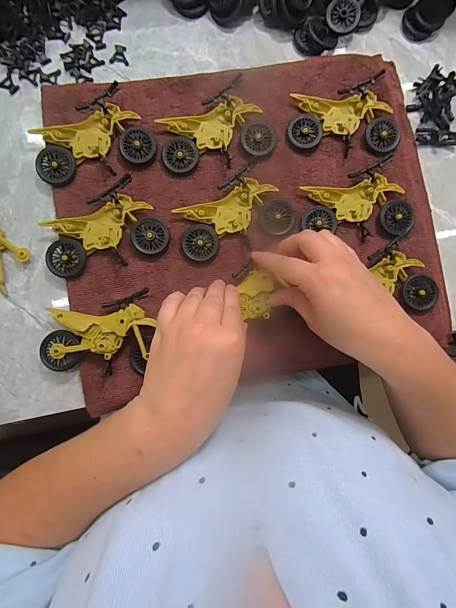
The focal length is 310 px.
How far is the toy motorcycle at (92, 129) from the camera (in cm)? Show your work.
Edge pixels: (38, 175), (140, 116)
Real span ≈ 12.1 cm
Apparent span = √((140 - 38)² + (175 - 116)²) = 118 px
Distance from the camera = focal length × real span / apparent span = 310 × 12.1 / 118 = 31.8 cm
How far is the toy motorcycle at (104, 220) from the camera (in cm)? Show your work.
Edge pixels: (46, 266), (152, 206)
Real span ≈ 12.0 cm
Apparent span = √((152 - 46)² + (266 - 206)²) = 122 px
Distance from the camera = focal length × real span / apparent span = 310 × 12.0 / 122 = 30.5 cm
